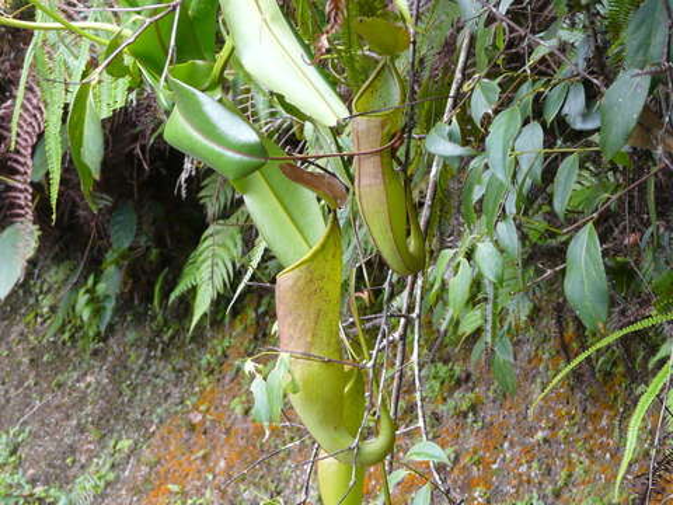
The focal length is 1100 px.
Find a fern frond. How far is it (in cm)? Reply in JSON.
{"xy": [52, 115], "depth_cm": 123.9}
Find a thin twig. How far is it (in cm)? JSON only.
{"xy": [612, 201], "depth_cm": 101.2}
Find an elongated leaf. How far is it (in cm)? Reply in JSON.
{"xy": [86, 139], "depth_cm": 113.7}
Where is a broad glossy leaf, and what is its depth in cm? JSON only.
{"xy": [282, 211], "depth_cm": 91.7}
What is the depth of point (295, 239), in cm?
91.1
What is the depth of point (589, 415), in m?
1.664
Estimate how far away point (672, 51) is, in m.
0.844
